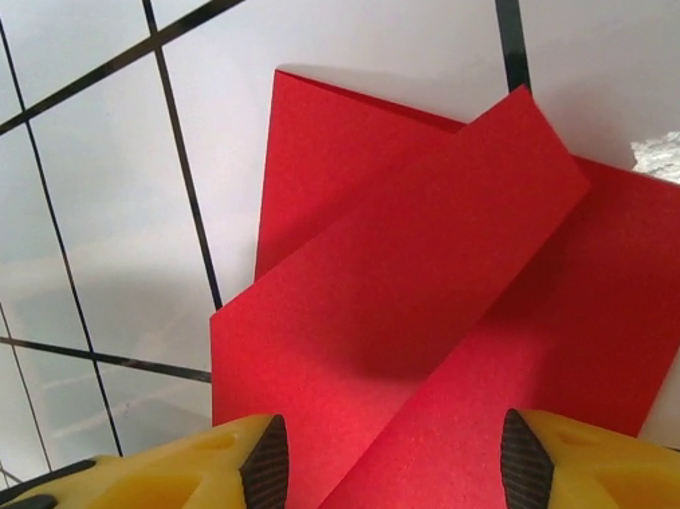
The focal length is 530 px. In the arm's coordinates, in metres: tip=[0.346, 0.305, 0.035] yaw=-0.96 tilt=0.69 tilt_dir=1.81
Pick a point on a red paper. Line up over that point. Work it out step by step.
Red paper: pixel (346, 324)
Spot straight below the gripper: (451, 394)
Gap right in the picture ~ -0.020 m
Gap up in the picture ~ 0.014 m
Picture right, in the arm's axes = (cos(yaw), sin(yaw)) = (cos(-0.96), sin(-0.96)) = (0.574, -0.819)
Picture up, in the arm's axes = (-sin(yaw), cos(yaw)) = (0.819, 0.574)
Move = gap right * picture right + gap up * picture up = -0.020 * (0.574, -0.819) + 0.014 * (0.819, 0.574) = (0.000, 0.024) m
Goal = tip + move = (0.346, 0.305) + (0.000, 0.024) = (0.346, 0.329) m
Length of the move = sqrt(0.000**2 + 0.024**2) = 0.024 m
Lined up to begin with (within 0.02 m)? 0.024 >= 0.02, so no
